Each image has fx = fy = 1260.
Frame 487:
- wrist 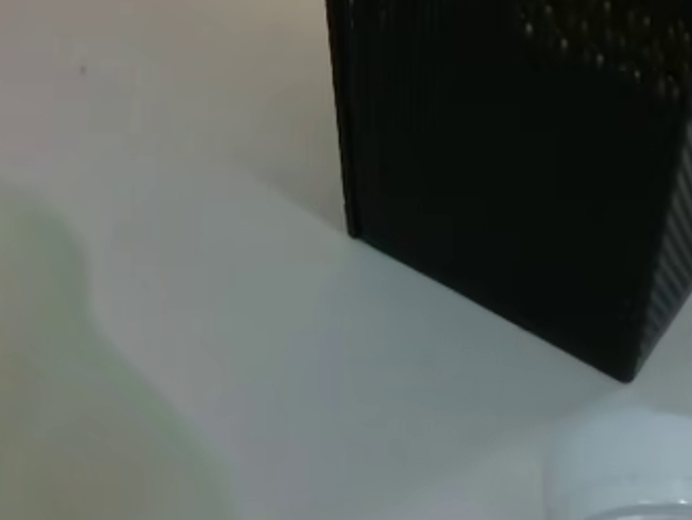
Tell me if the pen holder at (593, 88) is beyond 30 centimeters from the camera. no
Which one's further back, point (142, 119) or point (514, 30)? point (142, 119)
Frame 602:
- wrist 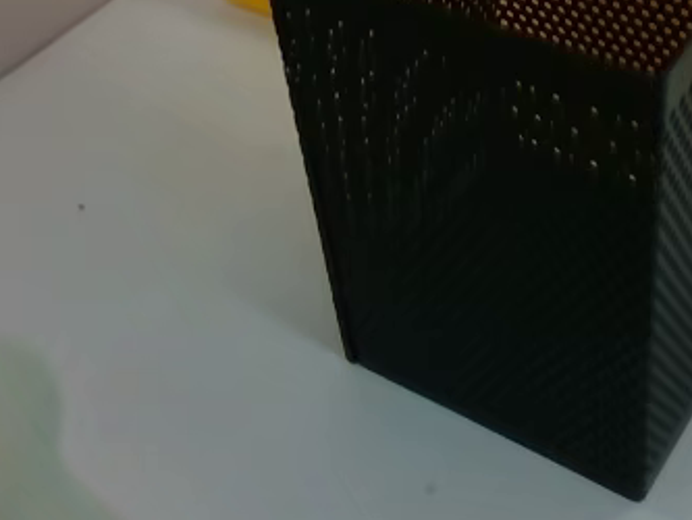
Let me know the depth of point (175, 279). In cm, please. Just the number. 31.7
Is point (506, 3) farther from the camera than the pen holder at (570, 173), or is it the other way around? point (506, 3)
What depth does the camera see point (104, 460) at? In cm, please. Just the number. 28.4
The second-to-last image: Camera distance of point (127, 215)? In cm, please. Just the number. 30.5
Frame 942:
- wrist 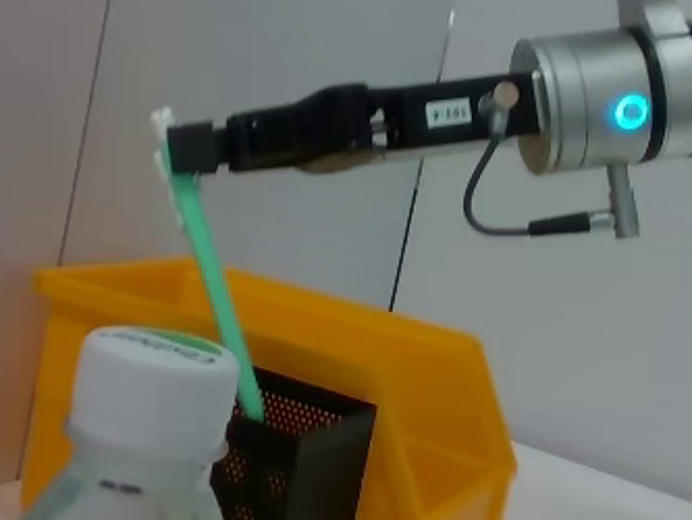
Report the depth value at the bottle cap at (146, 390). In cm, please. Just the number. 24.4
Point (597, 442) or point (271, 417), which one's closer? point (271, 417)
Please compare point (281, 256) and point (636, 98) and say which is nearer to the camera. point (636, 98)
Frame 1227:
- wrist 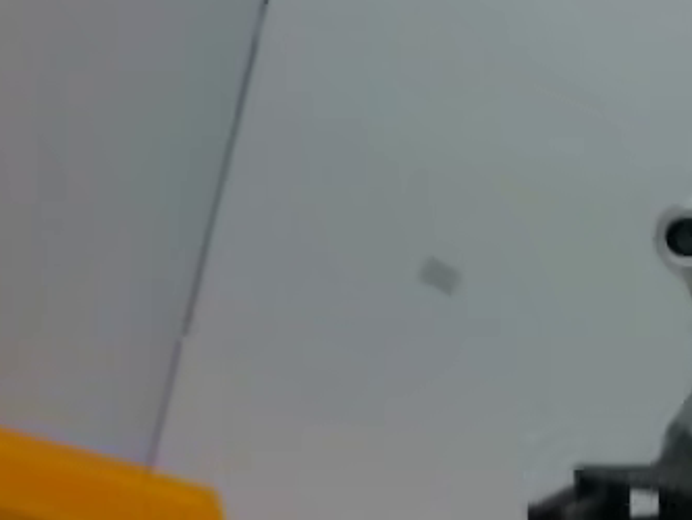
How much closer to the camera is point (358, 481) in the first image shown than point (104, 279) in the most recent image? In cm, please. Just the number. 60.9
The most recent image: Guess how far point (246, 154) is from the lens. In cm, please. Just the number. 105.8
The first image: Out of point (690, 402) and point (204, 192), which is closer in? point (690, 402)
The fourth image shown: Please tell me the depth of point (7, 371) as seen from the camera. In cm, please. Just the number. 78.5
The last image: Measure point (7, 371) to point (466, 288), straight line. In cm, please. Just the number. 36.7
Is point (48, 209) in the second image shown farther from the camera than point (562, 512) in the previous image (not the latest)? no
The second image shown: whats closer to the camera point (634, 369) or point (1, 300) point (634, 369)
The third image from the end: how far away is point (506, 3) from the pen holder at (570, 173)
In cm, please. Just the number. 9.5
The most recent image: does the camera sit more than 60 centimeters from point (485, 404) yes
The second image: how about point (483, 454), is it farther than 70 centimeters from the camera no
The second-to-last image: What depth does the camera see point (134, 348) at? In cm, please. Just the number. 25.1
